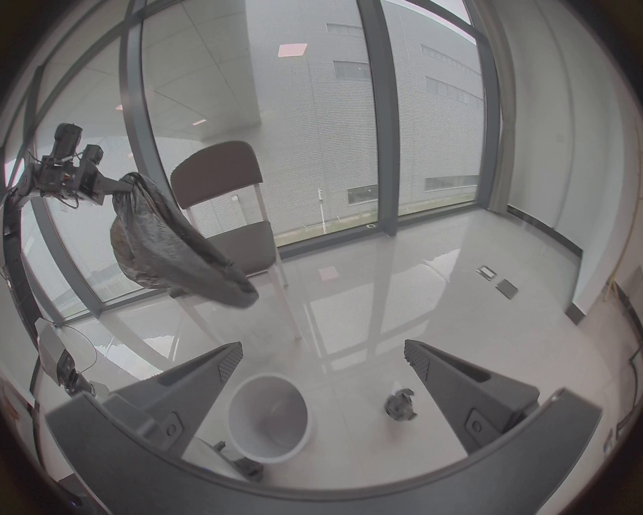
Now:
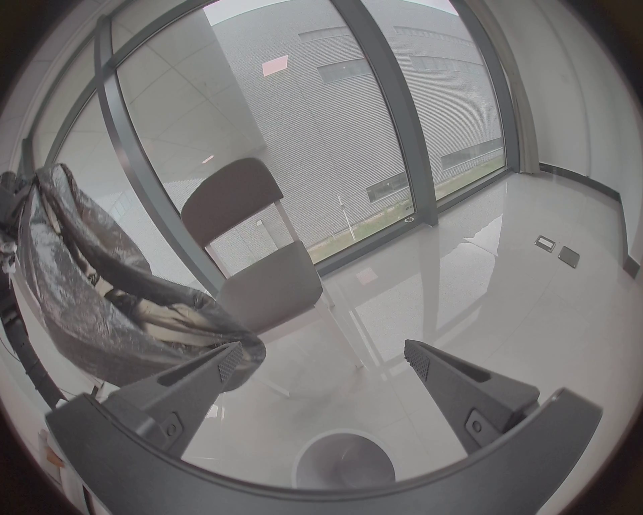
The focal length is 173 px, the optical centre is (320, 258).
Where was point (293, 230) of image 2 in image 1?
[265, 211]
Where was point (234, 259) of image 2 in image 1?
[208, 225]
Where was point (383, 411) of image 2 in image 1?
[311, 377]
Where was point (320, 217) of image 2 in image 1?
[292, 205]
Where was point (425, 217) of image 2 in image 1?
[385, 227]
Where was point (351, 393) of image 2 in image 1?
[287, 358]
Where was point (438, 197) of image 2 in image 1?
[404, 212]
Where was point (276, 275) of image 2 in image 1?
[242, 244]
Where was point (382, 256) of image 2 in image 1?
[339, 252]
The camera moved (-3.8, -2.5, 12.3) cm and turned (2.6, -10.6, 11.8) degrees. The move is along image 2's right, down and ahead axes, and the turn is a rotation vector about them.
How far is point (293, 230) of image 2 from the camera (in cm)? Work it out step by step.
Same point in image 1: (265, 211)
Lens distortion: small
Without the rotation = (265, 211) rotated by (-2.6, 10.6, -11.8) degrees = (292, 230)
Disparity in x = 292 − 293 = -1 px, too small to triangulate
Estimated depth ≈ 68.2 cm
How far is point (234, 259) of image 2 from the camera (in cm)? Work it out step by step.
Same point in image 1: (208, 225)
Lens distortion: too large to triangulate
Estimated depth ≈ 105.5 cm
